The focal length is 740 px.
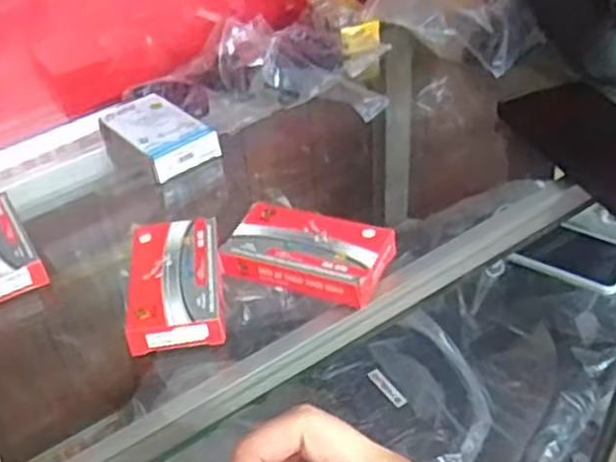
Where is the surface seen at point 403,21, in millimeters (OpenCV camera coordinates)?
(82, -181, 672)

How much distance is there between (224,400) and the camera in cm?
44.9

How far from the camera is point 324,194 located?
0.93 m

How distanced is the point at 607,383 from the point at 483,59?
33.2cm

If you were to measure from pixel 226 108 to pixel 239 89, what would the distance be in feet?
0.06

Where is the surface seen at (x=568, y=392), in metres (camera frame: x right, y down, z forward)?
(0.254, 0.160, 0.722)

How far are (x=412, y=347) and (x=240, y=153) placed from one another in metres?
0.32

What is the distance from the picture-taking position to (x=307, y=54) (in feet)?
2.21

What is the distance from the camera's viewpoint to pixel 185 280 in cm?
45.1

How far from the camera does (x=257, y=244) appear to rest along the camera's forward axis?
0.47 m

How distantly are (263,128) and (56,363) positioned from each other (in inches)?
14.57

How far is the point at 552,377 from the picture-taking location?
2.538 ft

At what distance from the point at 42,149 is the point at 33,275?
8.74 inches

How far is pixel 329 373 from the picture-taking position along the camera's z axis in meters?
0.78

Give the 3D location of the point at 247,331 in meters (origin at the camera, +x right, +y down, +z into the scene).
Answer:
(-0.070, 0.116, 0.830)

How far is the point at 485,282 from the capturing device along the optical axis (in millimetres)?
867

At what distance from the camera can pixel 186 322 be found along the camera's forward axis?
0.42 metres
